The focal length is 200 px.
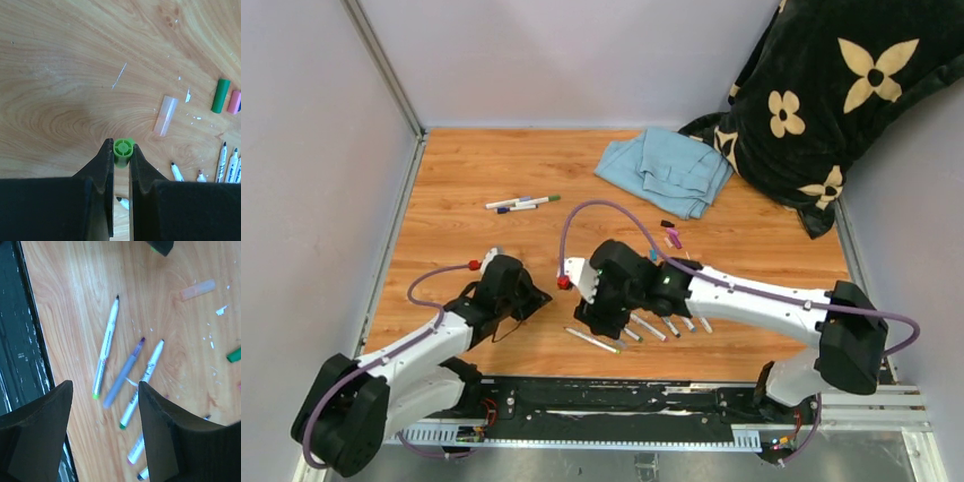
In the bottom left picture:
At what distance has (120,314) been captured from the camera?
24.4 cm

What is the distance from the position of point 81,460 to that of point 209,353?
233 mm

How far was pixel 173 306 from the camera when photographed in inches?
9.48

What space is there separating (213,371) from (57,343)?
204mm

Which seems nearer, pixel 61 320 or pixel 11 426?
pixel 11 426

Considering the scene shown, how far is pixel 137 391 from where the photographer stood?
0.253 metres

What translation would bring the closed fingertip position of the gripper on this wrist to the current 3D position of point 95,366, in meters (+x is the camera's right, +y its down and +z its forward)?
(-0.022, -0.012, 0.109)

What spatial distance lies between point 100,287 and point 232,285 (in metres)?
0.158

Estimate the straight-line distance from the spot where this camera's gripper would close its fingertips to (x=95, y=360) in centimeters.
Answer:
11.1

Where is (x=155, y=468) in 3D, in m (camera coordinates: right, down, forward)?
(0.017, 0.050, 0.092)

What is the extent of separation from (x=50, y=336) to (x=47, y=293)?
0.054m

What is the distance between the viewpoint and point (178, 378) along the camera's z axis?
0.845 feet

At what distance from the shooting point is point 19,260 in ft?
0.777

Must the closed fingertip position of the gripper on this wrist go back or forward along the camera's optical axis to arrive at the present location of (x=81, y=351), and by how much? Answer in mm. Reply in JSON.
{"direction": "forward", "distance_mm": 105}

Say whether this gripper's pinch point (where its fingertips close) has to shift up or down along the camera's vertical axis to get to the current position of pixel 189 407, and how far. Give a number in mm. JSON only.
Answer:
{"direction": "down", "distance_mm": 44}

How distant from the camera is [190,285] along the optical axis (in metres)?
0.235

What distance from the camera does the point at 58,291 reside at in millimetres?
240

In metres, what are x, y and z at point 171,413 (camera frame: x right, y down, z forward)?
(0.022, 0.023, 0.085)

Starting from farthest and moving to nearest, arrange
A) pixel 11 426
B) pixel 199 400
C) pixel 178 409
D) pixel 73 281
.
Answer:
pixel 199 400 → pixel 73 281 → pixel 178 409 → pixel 11 426

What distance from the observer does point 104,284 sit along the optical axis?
9.36 inches

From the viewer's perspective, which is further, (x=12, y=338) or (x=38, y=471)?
(x=12, y=338)

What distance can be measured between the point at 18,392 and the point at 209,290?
279 mm

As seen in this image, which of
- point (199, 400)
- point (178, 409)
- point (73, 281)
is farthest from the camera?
point (199, 400)

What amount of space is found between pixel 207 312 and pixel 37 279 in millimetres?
213

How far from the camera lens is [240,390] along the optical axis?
258 mm

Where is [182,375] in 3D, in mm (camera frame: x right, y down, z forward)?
(80, 19, 257)
